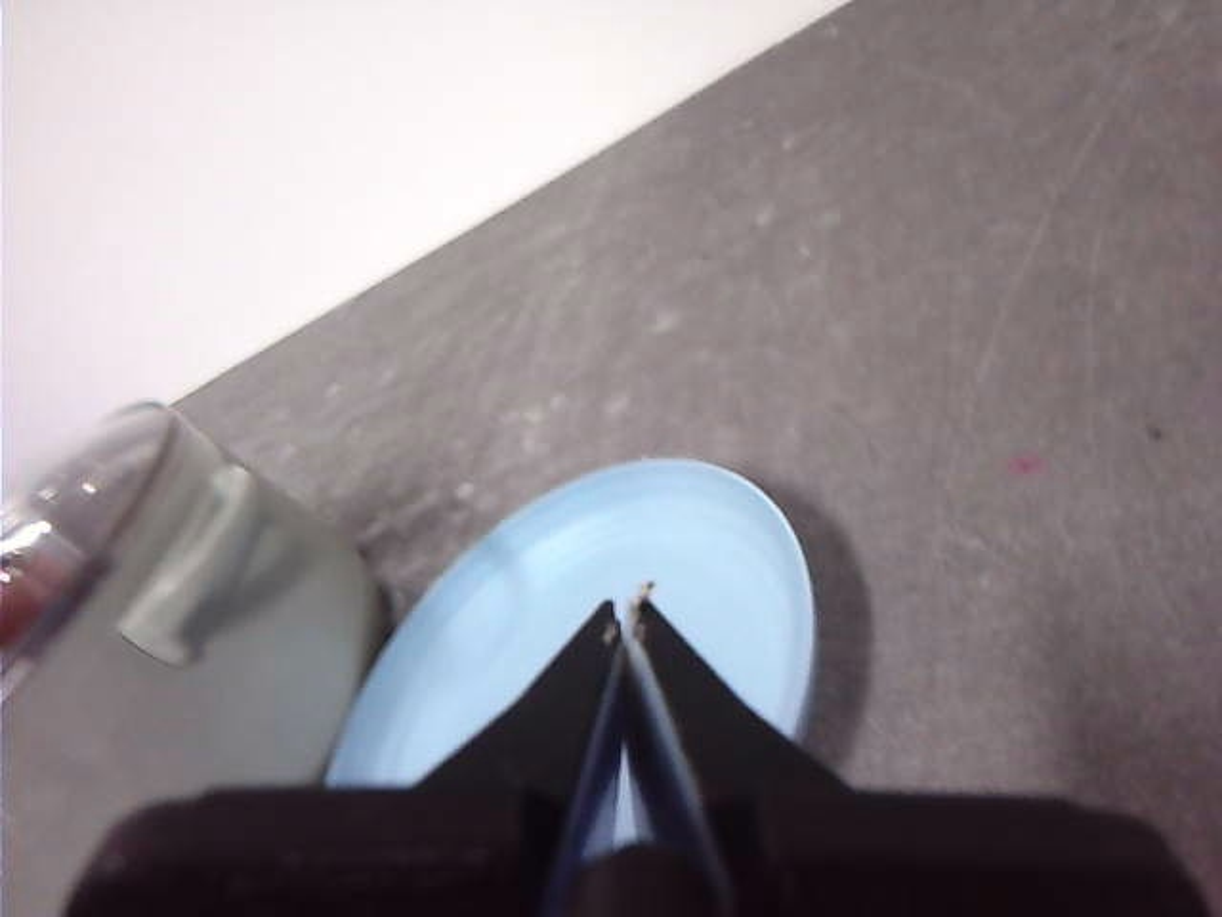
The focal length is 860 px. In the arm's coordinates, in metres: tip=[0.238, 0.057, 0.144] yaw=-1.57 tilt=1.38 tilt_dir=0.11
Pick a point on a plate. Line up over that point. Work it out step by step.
Plate: at (575, 575)
Going straight down, the gripper lands: below the image
Gap right in the image ≈ -0.092 m
Gap up in the image ≈ 0.175 m
Image right, in the arm's axes = (cos(yaw), sin(yaw)) = (cos(-1.57), sin(-1.57)) = (0.001, -1.000)
Image up, in the arm's axes = (-sin(yaw), cos(yaw)) = (1.000, 0.001)
Move = gap right * image right + gap up * image up = -0.092 * (0.001, -1.000) + 0.175 * (1.000, 0.001) = (0.175, 0.092) m
Target = tip + move = (0.238, 0.057) + (0.175, 0.092) = (0.413, 0.149) m
Length of the move = sqrt(0.175^2 + 0.092^2) = 0.198 m
Lined up to begin with (within 0.02 m)? 0.198 >= 0.02, so no
